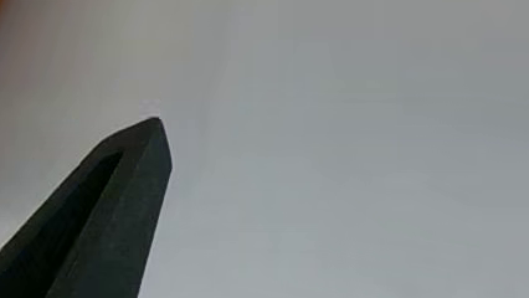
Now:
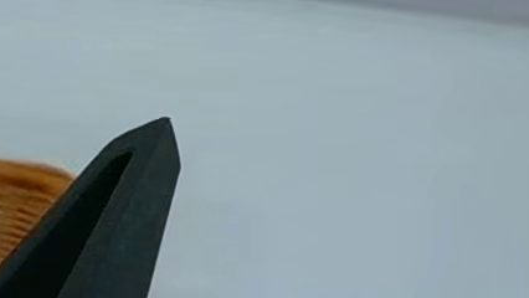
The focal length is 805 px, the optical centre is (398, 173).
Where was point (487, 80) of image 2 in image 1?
out of view
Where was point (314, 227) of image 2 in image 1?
out of view
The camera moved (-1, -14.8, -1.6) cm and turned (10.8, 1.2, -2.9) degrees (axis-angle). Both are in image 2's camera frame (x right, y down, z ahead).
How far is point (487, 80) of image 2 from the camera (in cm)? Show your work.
Match in image 1: out of view, so can't triangulate
Depth ≈ 63.6 cm
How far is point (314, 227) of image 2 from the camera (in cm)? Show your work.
Match in image 1: out of view, so can't triangulate
Depth ≈ 51.0 cm
